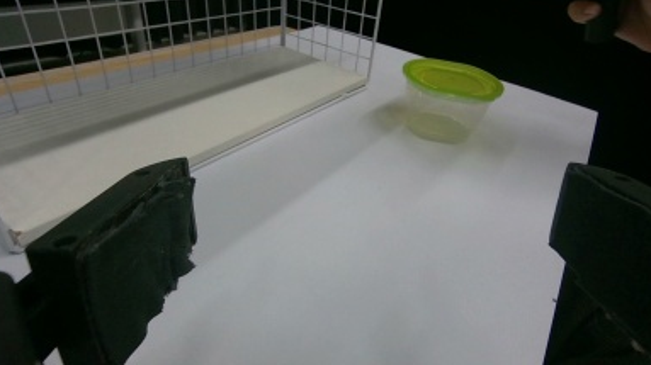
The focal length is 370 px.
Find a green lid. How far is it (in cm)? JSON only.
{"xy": [444, 78], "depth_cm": 39.2}
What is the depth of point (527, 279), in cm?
24.7
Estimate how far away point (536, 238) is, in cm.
28.3
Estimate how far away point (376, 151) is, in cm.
36.1
